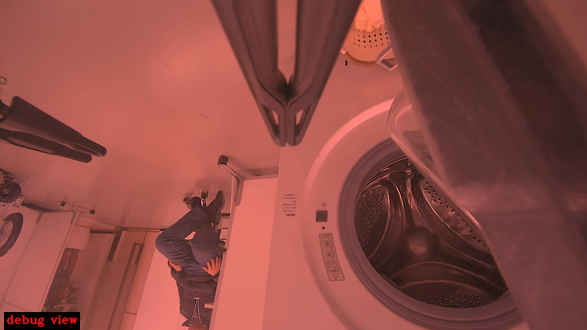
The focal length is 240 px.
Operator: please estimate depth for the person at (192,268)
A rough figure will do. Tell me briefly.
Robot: Roughly 174 centimeters from the viewpoint.
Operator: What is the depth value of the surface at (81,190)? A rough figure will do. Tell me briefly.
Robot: It's 196 centimeters away.
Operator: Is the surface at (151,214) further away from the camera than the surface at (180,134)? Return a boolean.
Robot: true
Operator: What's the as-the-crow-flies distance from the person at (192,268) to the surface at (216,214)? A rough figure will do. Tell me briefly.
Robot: It comes to 44 centimeters.
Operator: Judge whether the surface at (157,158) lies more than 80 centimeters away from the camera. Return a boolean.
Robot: true
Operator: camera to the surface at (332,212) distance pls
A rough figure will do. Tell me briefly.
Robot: Depth: 43 centimeters.
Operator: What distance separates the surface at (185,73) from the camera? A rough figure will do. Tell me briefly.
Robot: Looks like 77 centimeters.
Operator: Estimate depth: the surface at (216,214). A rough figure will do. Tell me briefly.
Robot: It's 179 centimeters away.
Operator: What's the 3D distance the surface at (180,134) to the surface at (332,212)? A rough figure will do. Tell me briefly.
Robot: roughly 91 centimeters
